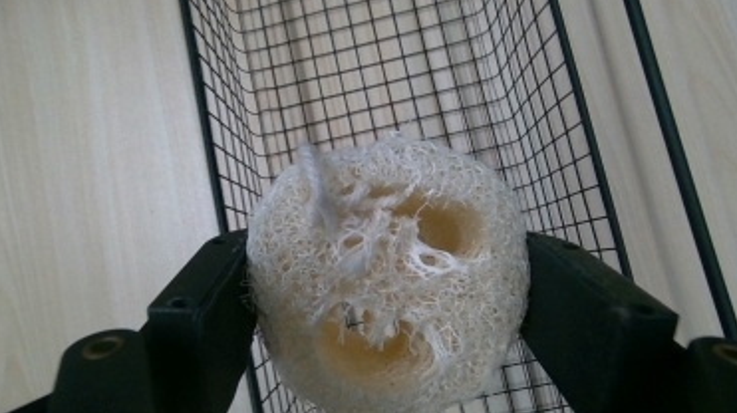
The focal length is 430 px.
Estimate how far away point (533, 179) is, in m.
0.237
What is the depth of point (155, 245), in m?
0.253
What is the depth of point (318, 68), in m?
0.253
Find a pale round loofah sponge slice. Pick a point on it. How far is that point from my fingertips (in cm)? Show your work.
Where the fingertips would meet: at (378, 259), depth ≈ 11.2 cm
Pale round loofah sponge slice: at (388, 251), depth ≈ 7.3 cm
Ahead = object depth − fingertip depth = 7.3 − 11.2 = -3.9 cm
Right of the fingertips ≈ -0.2 cm
Down from the fingertips ≈ -0.4 cm
Straight-line distance = √(ahead² + right² + down²) = √((-3.9)² + (-0.2)² + (-0.4)²) = 3.9 cm
